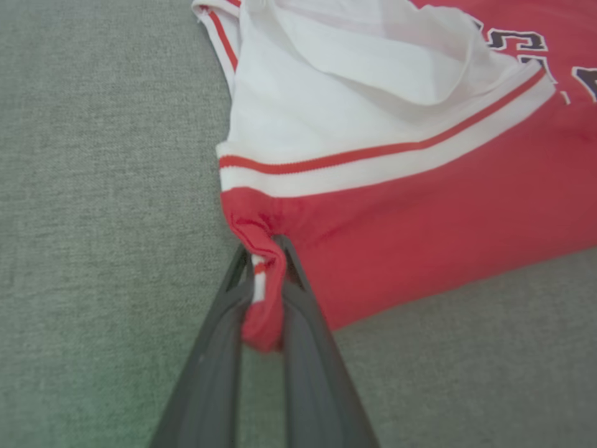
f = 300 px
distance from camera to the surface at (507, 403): 116 millimeters.
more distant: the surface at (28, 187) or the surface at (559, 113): The surface at (559, 113).
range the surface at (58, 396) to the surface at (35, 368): 12 millimeters.
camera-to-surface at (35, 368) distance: 83 millimeters.
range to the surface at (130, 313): 95 millimeters.
